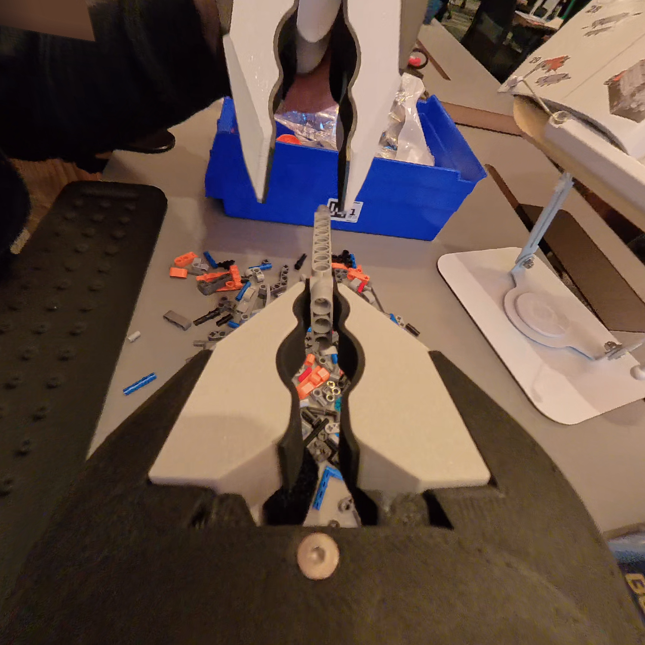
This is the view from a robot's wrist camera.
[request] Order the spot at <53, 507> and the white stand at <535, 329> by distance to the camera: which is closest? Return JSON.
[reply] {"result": "spot at <53, 507>"}
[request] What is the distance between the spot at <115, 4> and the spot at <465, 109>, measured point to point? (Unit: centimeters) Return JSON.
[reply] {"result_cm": 67.1}
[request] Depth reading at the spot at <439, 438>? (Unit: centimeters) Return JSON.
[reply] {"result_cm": 7.1}
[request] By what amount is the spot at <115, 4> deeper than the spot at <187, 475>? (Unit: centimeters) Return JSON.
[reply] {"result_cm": 17.9}
